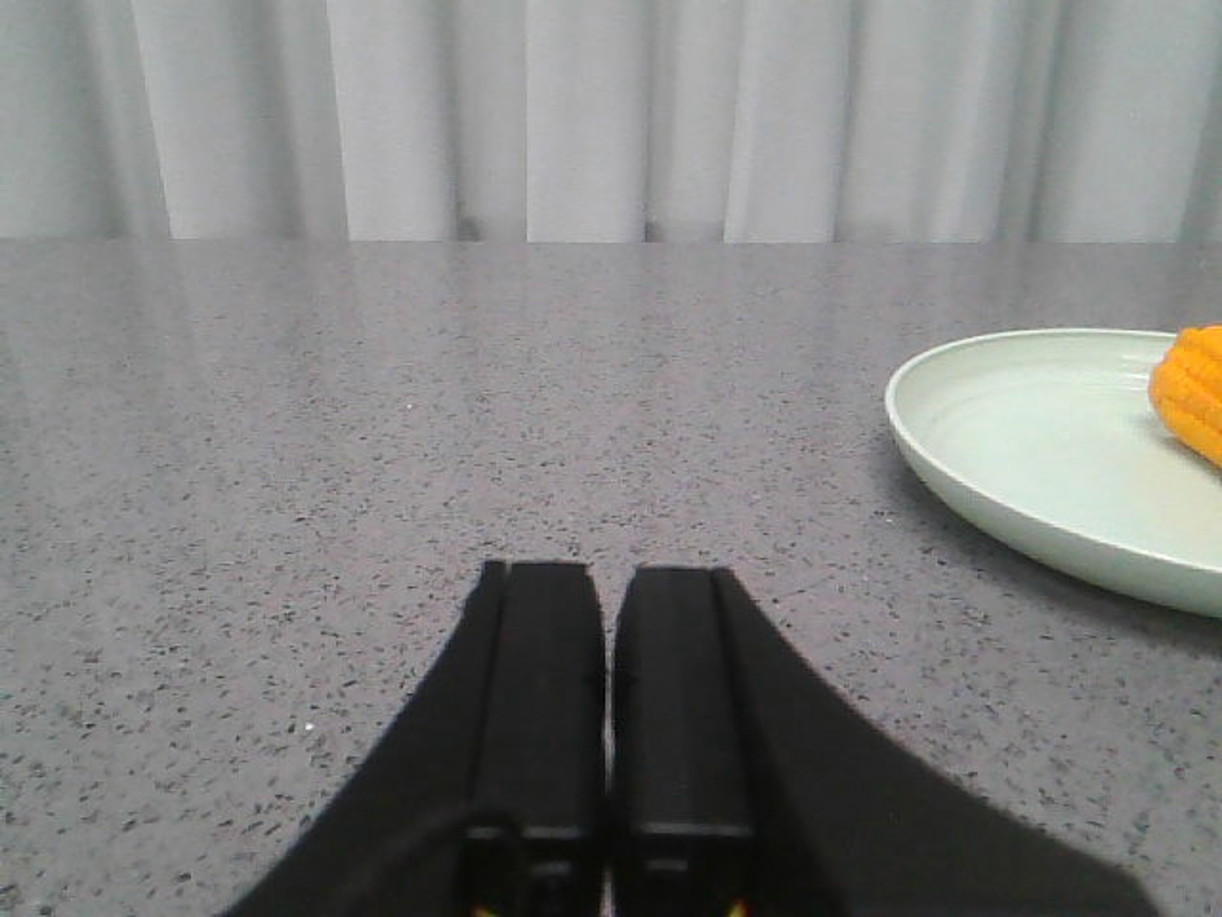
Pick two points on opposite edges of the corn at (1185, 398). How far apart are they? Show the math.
Physical span ≈ 4.1 cm
Opposite edges: (1185, 331), (1185, 442)
Span in pixels = 442 − 331 = 111 px
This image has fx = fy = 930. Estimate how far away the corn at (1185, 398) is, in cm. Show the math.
Distance from the camera = focal length × physical span / span in pixels = 930 × 4.1 / 111 = 34.4 cm
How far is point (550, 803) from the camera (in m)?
0.074
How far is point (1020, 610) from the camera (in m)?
0.263
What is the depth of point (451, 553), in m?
0.300
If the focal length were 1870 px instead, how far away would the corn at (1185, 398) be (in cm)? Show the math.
Distance from the camera = focal length × physical span / span in pixels = 1870 × 4.1 / 111 = 69.1 cm
